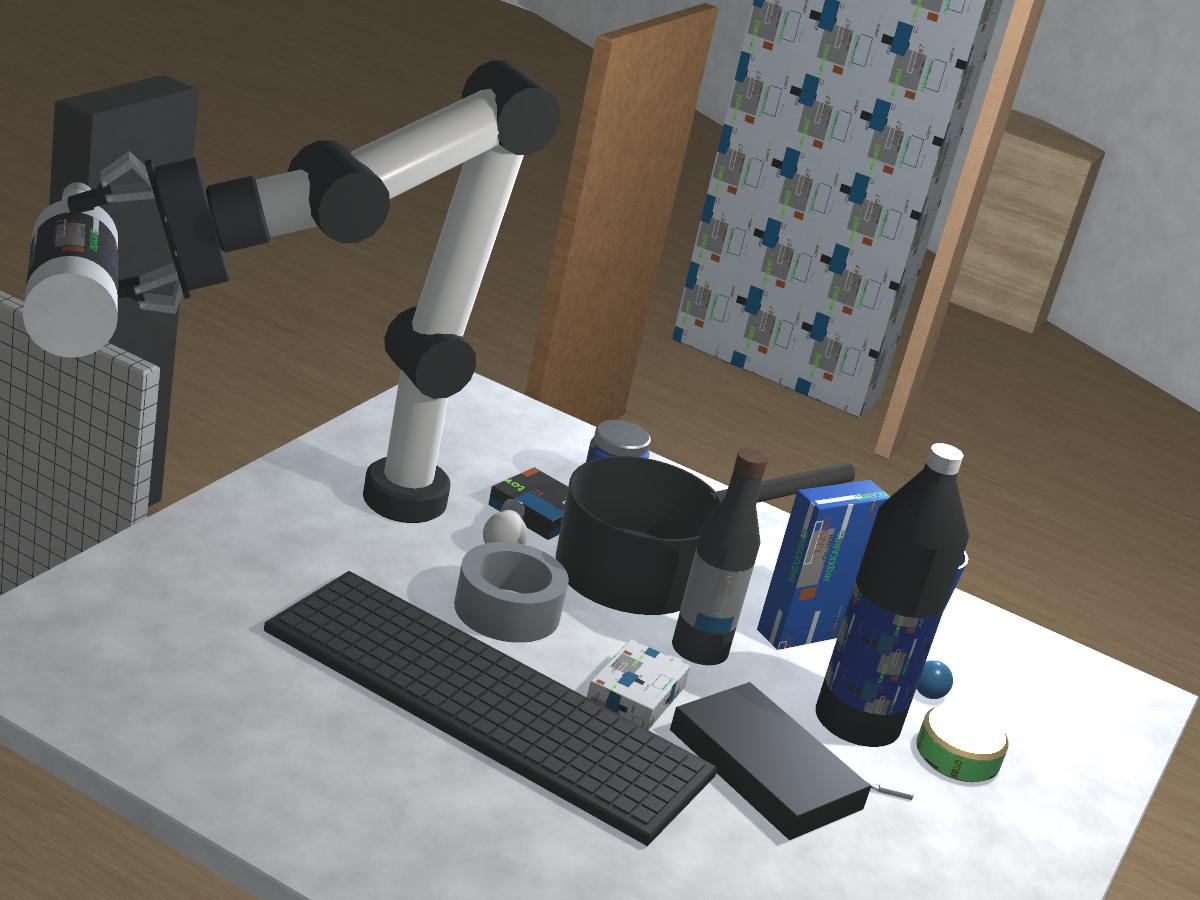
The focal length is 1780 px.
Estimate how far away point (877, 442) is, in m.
4.18
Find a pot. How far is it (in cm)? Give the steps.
Location: (653, 512)
Edge pixels: (565, 506), (693, 557)
Apparent size = sqrt((693 - 565)^2 + (557 - 506)^2) = 138 px
Physical size: about 14.5 cm
Depth = focal length * physical size / apparent size = 1780 * 14.5 / 138 = 187.0 cm
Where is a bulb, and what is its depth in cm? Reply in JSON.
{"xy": [507, 524], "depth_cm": 189.1}
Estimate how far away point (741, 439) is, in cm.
406.0
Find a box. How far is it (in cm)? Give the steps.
Location: (770, 760)
Edge pixels: (699, 699), (837, 819)
Apparent size = sqrt((837 - 699)^2 + (819 - 699)^2) = 183 px
Physical size: about 17.5 cm
Depth = focal length * physical size / apparent size = 1780 * 17.5 / 183 = 170.2 cm
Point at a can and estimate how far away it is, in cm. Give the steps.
Location: (962, 743)
Edge pixels: (921, 727), (1003, 759)
Apparent size = sqrt((1003 - 921)^2 + (759 - 727)^2) = 88 px
Physical size: about 8.3 cm
Depth = focal length * physical size / apparent size = 1780 * 8.3 / 88 = 167.9 cm
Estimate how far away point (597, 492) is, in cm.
197.1
